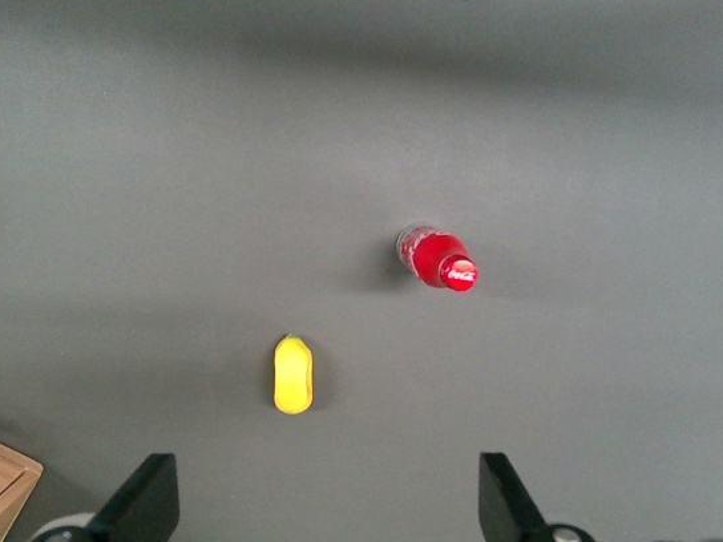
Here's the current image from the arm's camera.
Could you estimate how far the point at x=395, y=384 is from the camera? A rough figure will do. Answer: ~63 cm
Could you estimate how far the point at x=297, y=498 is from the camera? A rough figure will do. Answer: ~65 cm
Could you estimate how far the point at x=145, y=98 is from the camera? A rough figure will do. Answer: ~56 cm
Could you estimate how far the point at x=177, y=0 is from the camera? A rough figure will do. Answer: ~54 cm
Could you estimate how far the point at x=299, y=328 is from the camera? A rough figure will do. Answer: ~61 cm
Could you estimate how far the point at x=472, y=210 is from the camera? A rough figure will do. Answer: ~60 cm
